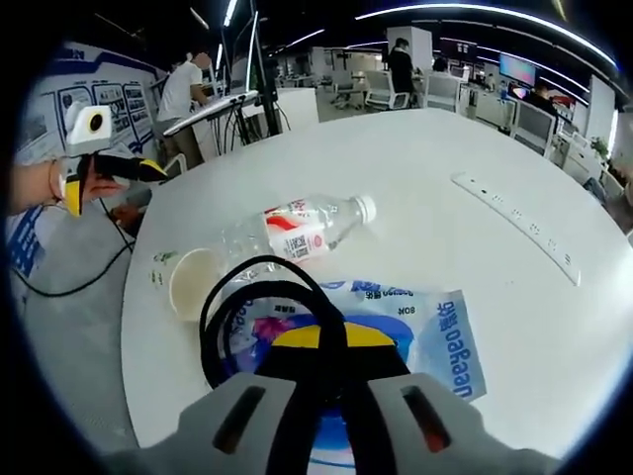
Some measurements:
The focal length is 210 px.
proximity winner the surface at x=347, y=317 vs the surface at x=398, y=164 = the surface at x=347, y=317
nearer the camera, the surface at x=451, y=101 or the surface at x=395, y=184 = the surface at x=395, y=184
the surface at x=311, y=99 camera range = 1724 millimeters
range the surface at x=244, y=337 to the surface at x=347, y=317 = 87 millimeters
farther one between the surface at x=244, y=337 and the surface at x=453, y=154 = the surface at x=453, y=154
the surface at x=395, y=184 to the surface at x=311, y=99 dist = 1868 millimeters
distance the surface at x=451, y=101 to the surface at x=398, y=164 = 2661 millimeters
